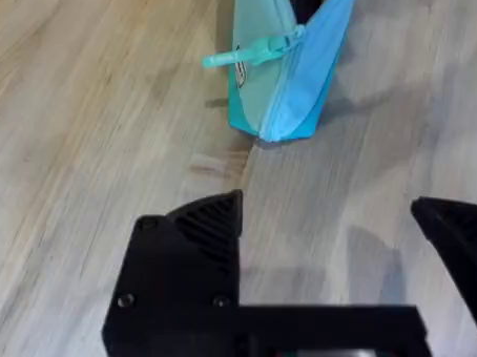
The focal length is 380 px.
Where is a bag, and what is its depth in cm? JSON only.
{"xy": [291, 25], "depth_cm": 26.5}
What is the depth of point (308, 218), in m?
0.320
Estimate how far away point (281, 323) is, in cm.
9.3
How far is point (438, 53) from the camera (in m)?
0.375
